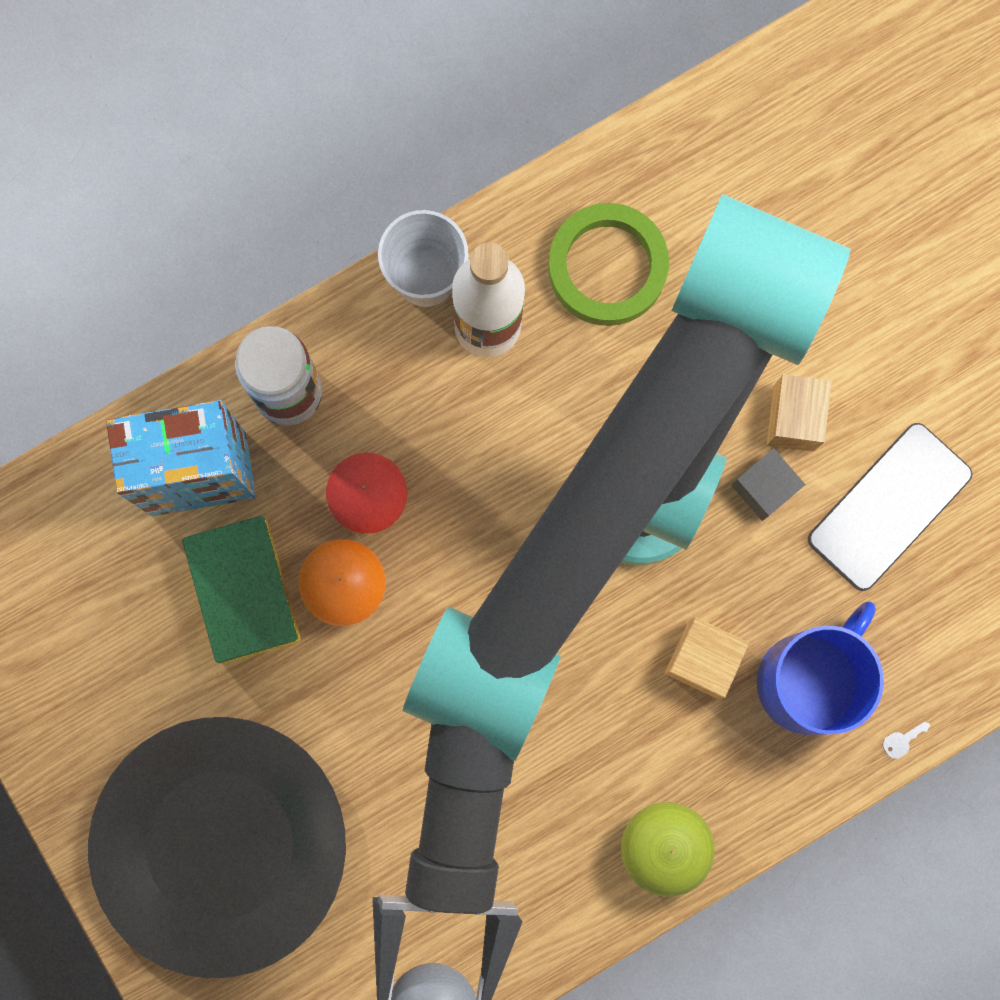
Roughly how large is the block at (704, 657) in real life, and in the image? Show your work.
Real span ≈ 5.4 cm
Edge pixels: (678, 645), (736, 672)
Span in pixels = √((736 - 678)² + (672 - 645)²) = 64 px
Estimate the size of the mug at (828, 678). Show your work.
Real span ≈ 11.0 cm
Edge pixels: (764, 707), (877, 657)
Span in pixels = √((877 - 764)² + (707 - 657)²) = 124 px
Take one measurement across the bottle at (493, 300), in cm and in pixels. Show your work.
Real span ≈ 5.7 cm
Edge pixels: (453, 300), (523, 300)
Span in pixels = 523 - 453 = 70 px
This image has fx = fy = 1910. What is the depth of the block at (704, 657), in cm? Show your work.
Depth = focal length × real span / span in pixels = 1910 × 5.4 / 64 = 161.2 cm
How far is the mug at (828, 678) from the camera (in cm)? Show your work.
Depth = focal length × real span / span in pixels = 1910 × 11.0 / 124 = 169.4 cm
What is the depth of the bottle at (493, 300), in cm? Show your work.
Depth = focal length × real span / span in pixels = 1910 × 5.7 / 70 = 155.5 cm
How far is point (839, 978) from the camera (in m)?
2.551
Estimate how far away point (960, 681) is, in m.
1.679
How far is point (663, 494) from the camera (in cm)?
127.5
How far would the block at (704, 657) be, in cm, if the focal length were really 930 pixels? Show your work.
Depth = focal length × real span / span in pixels = 930 × 5.4 / 64 = 78.5 cm
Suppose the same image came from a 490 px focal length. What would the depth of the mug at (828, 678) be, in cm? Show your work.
Depth = focal length × real span / span in pixels = 490 × 11.0 / 124 = 43.5 cm
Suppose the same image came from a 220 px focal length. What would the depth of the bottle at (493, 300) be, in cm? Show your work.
Depth = focal length × real span / span in pixels = 220 × 5.7 / 70 = 17.9 cm
